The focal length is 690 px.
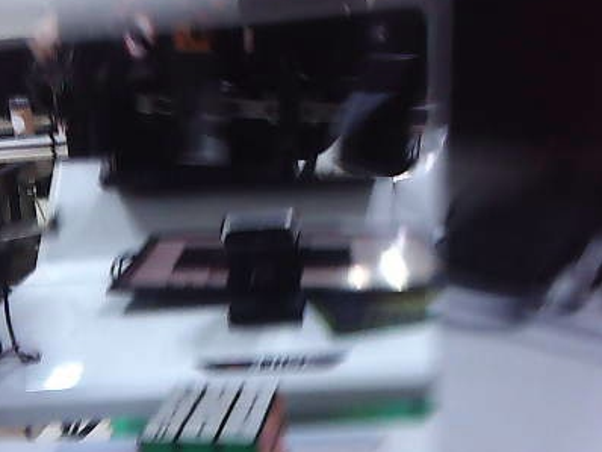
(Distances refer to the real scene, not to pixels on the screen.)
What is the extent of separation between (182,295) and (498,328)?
21.1 cm

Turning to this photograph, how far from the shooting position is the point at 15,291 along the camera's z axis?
1.646ft

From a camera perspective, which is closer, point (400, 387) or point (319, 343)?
point (400, 387)

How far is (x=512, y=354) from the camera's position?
1.330 feet

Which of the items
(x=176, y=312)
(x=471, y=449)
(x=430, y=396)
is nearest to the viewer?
(x=471, y=449)

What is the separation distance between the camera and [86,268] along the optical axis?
524 millimetres

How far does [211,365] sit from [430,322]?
0.451ft

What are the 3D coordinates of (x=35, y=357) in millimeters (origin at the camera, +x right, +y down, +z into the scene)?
(-171, 85, 431)

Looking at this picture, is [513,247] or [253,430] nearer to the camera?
[253,430]

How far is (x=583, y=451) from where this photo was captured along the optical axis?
1.132 ft

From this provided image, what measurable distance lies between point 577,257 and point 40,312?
365 mm

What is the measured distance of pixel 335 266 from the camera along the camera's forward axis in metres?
0.488

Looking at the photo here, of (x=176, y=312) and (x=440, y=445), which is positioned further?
(x=176, y=312)

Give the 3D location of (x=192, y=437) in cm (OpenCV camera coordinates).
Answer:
(-4.8, 9.4, 30.0)

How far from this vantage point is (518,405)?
1.220 ft

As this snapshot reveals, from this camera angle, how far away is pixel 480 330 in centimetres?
42.0

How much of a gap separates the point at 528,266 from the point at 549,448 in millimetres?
121

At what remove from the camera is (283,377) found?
39.9 centimetres

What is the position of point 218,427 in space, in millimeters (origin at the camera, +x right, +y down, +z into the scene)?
(-37, 91, 307)

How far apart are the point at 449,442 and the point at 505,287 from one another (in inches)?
4.57

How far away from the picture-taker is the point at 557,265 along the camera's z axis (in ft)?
1.458

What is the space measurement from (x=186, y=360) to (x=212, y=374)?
2.3 centimetres

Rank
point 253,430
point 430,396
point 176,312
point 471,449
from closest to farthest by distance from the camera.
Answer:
1. point 253,430
2. point 471,449
3. point 430,396
4. point 176,312
